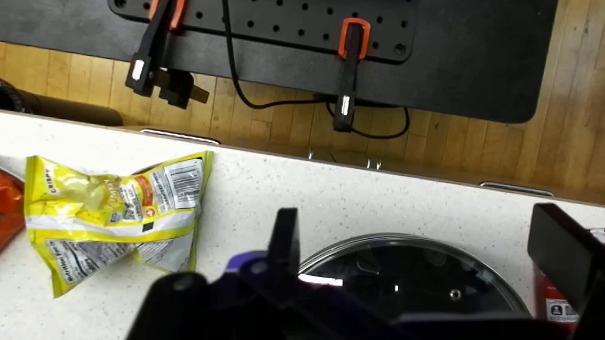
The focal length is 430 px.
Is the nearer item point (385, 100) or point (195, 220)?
point (195, 220)

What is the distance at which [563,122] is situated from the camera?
1.288 metres

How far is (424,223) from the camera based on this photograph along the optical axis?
0.429 metres

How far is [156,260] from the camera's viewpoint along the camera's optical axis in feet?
1.306

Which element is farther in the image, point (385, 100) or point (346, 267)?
point (385, 100)

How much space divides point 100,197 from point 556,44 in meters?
1.362

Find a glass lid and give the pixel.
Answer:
(401, 268)

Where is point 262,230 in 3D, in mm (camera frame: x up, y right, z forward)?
(-60, -39, 432)

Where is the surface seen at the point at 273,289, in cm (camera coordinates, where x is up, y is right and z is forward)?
(-2.8, -0.7, 10.2)

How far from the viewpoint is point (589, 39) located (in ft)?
4.136

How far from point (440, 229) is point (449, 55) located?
0.182 metres

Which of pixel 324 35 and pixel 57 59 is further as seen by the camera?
pixel 57 59

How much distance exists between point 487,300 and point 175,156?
1.044 feet

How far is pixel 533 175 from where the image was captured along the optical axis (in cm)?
130.6

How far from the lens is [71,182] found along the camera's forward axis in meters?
0.360

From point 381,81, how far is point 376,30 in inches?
2.03

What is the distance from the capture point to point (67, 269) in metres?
0.379

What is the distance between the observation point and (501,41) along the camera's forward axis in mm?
441
